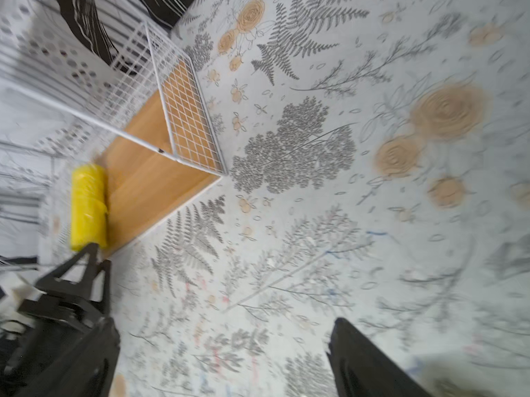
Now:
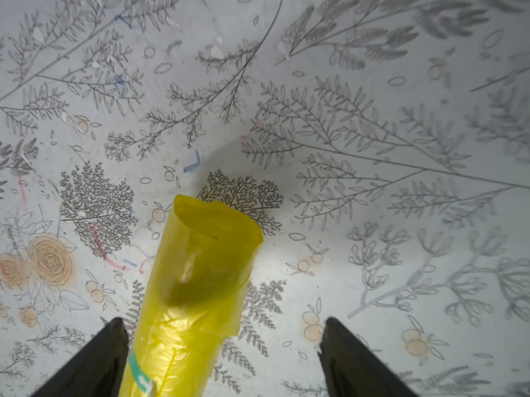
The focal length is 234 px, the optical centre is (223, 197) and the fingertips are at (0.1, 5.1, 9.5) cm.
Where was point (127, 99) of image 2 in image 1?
[340, 307]
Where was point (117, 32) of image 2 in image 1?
[328, 261]
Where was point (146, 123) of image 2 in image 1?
[358, 325]
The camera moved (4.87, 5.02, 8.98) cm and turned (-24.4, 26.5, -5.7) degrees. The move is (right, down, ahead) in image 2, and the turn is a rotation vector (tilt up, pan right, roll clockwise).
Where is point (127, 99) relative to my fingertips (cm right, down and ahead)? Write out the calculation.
Same point in image 1: (340, 307)
Lens distortion: small, but non-square pixels can throw off triangulation
Depth by eye ≈ 14.1 cm
Right of the camera ≈ -5.8 cm
Down from the camera ≈ -5.5 cm
From the fingertips = (right, down, depth) − fingertips = (-5.8, -5.5, 14.1) − (0.1, 5.1, 9.5) = (-5.9, -10.6, 4.6) cm
Would the fingertips close on that exact spot? no
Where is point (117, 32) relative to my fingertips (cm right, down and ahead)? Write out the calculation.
Same point in image 1: (328, 261)
Lens distortion: small, but non-square pixels can throw off triangulation
Depth by eye ≈ 13.4 cm
Right of the camera ≈ -6.1 cm
Down from the camera ≈ -8.9 cm
From the fingertips = (right, down, depth) − fingertips = (-6.1, -8.9, 13.4) − (0.1, 5.1, 9.5) = (-6.2, -14.0, 3.9) cm
Would the fingertips close on that exact spot? no
